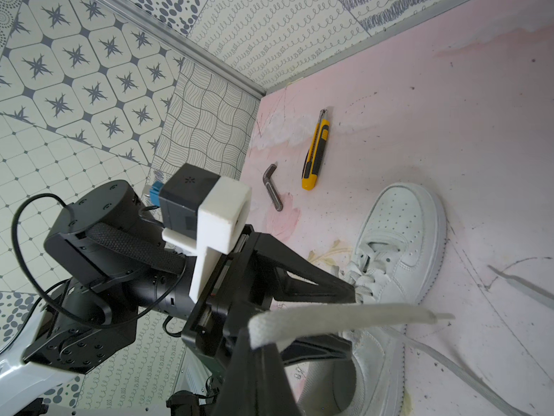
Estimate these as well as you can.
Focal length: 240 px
- Report the depth value at the spot at pixel (459, 27). Tell me briefly.
- It's roughly 0.348 meters from the lens.
- Which is farther from the spot the photo was taken from, the spot at pixel (130, 49) or the spot at pixel (485, 326)? Tell me briefly.
- My answer is the spot at pixel (130, 49).
- what depth is the spot at pixel (296, 169) at
Tell me briefly.
- Close to 0.540 meters.
- Need depth of the spot at pixel (137, 292) from the camera. Tell me briefly.
- The spot at pixel (137, 292) sits about 0.215 meters away.
- Give me the depth of the spot at pixel (486, 192). Tell me briefly.
- The depth is 0.284 meters.
- What's the camera depth reading for the spot at pixel (8, 106)? Tell me briefly.
- Looks like 0.445 meters.
